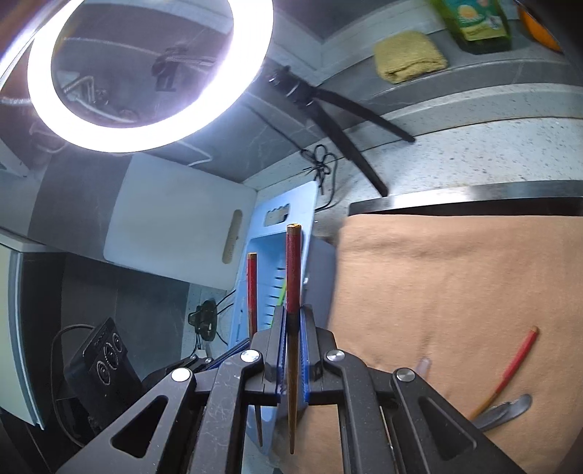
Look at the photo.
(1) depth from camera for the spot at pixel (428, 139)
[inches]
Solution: 9.6 inches.
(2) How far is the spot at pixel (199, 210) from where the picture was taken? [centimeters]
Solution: 51.9 centimeters.
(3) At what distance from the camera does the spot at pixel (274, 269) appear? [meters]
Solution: 0.423 meters.
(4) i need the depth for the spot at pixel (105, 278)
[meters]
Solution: 0.572 meters.
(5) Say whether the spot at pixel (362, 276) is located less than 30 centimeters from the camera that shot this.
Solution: Yes.
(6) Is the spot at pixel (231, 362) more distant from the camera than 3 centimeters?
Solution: Yes.
